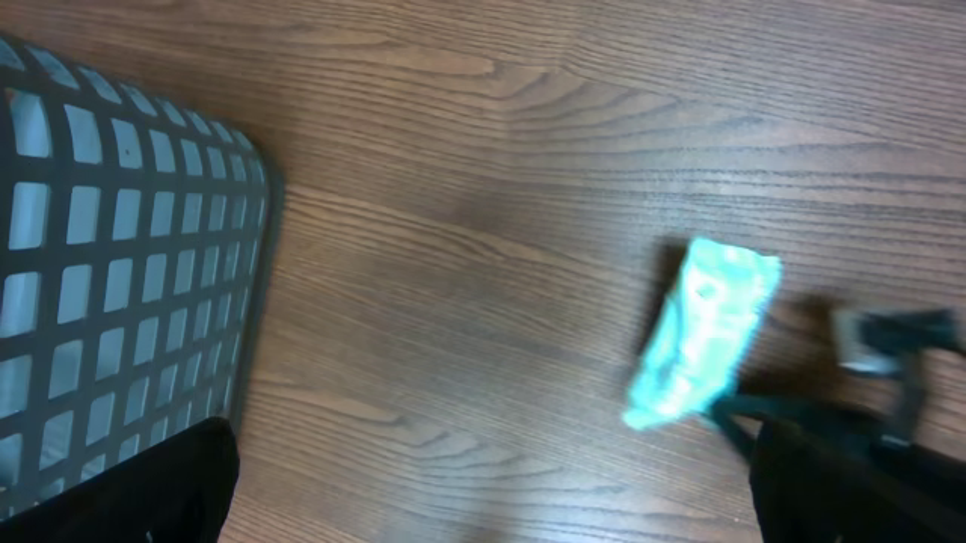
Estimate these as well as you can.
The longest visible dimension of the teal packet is 0.130 m.
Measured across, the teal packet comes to 0.059 m.
